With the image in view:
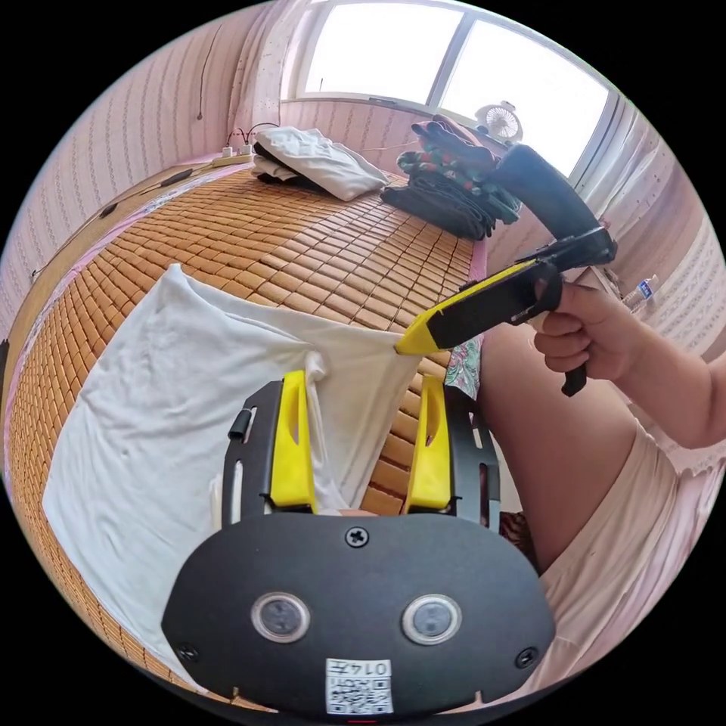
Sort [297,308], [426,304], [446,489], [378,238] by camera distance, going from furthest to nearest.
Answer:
[378,238], [426,304], [297,308], [446,489]

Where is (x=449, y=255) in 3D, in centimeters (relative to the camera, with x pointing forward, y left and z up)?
(35.8, -16.0, 21.8)

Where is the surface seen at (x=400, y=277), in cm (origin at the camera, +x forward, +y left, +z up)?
(28.6, -4.8, 13.1)

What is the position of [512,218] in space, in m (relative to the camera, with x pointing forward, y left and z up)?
(0.355, -0.345, 0.357)

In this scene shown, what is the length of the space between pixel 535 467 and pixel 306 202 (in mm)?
610

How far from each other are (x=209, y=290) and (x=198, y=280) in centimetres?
5.5

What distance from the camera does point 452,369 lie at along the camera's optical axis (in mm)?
233

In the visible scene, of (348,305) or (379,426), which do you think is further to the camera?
(348,305)

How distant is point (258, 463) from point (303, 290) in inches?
8.45

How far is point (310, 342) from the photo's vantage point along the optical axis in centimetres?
19.1

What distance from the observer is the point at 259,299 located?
0.217 metres

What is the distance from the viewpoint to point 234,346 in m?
0.177

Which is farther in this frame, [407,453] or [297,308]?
[297,308]

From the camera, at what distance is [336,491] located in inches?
5.58

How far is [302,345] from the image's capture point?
0.616ft

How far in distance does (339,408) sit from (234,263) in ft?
0.815

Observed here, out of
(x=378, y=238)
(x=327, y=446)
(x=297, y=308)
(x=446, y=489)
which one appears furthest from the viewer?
(x=378, y=238)

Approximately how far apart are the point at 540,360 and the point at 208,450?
1.174 ft

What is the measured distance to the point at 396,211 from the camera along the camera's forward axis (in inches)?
16.42

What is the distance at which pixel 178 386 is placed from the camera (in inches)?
5.75

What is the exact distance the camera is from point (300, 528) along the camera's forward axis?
4.5cm

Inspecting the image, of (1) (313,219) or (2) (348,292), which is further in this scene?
(1) (313,219)

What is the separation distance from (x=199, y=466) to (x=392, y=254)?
36.7cm
